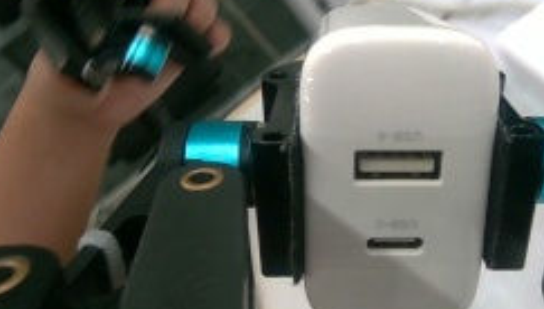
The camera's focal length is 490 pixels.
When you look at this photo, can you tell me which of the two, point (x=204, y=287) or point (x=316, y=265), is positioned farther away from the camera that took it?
It's point (x=316, y=265).

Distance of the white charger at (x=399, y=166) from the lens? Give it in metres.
The white charger at (x=399, y=166) sits about 0.083 metres away.

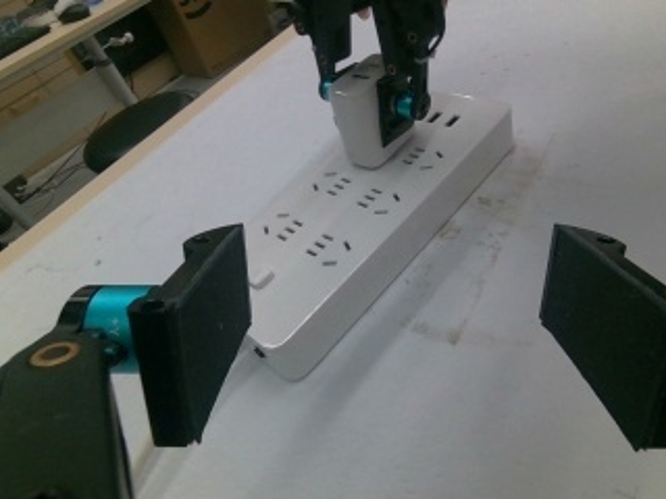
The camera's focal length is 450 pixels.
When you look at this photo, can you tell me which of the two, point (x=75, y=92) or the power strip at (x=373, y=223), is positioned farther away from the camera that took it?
It's point (x=75, y=92).

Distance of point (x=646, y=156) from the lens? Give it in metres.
Point (x=646, y=156) sits about 0.256 metres away.

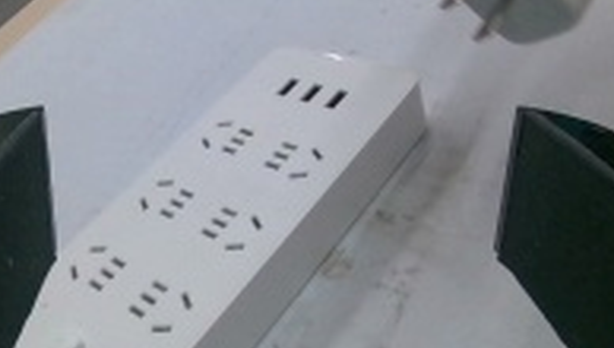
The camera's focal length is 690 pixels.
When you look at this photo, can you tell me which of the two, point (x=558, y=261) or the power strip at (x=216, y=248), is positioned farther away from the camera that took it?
It's the power strip at (x=216, y=248).

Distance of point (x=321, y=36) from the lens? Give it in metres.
Point (x=321, y=36) sits about 0.413 metres away.

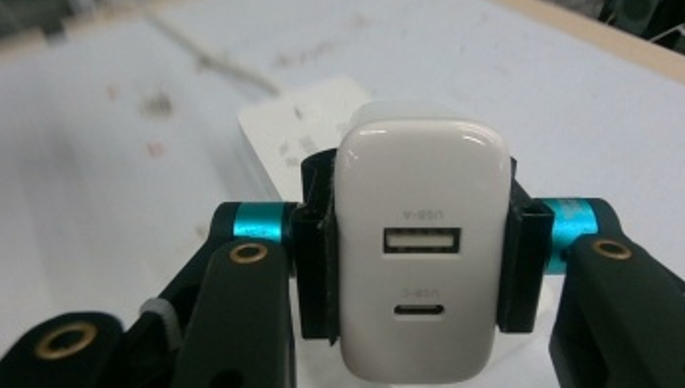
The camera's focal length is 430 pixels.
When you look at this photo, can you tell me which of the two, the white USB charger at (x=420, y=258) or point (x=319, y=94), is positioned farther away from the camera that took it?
It's point (x=319, y=94).

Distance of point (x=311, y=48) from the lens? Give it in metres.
Point (x=311, y=48) sits about 0.406 metres away.

